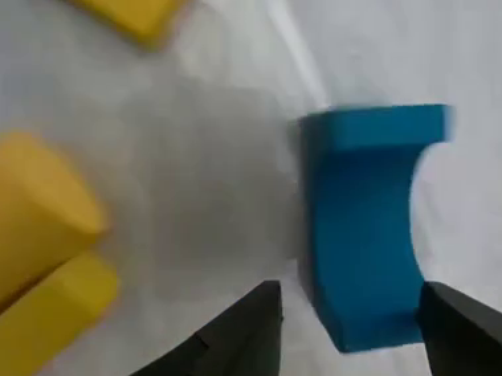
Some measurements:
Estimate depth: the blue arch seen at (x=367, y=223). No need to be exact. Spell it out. one hundred twenty-two millimetres
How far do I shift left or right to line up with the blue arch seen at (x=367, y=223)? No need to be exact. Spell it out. right: seven millimetres
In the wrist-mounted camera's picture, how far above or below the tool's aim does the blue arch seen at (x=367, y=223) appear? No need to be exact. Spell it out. up: fourteen millimetres
